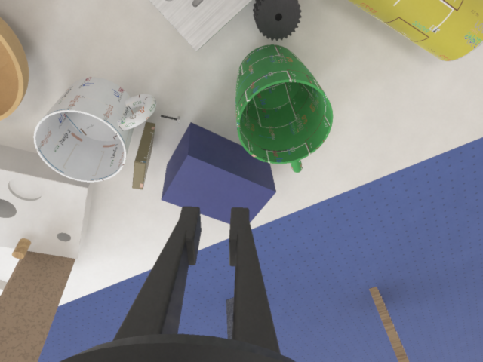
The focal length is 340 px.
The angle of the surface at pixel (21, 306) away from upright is 0 degrees.
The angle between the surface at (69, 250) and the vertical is 90 degrees.
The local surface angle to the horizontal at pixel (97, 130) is 0 degrees.
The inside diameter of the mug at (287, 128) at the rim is 70 mm.
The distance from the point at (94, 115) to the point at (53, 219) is 175 mm.
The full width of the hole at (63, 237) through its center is 16 mm.
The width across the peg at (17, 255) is 13 mm.
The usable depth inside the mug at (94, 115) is 62 mm.
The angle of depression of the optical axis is 50 degrees.
